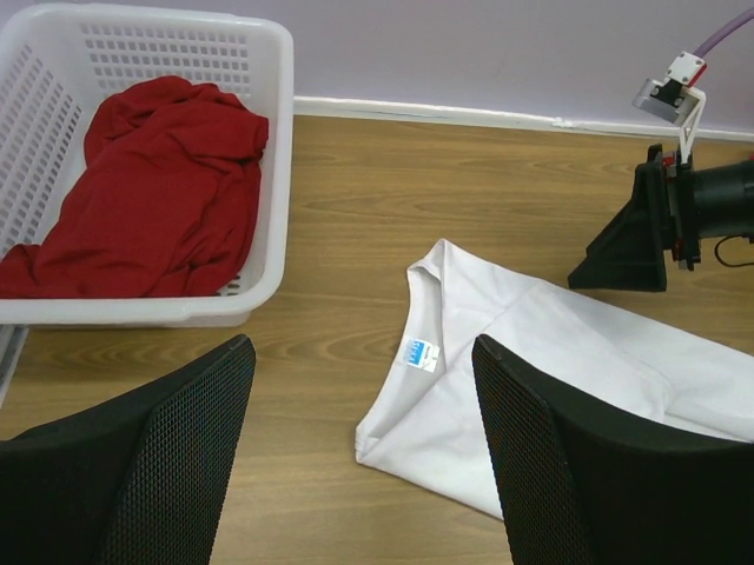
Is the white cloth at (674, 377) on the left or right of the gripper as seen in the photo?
Right, no doubt.
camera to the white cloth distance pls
44 cm from the camera.
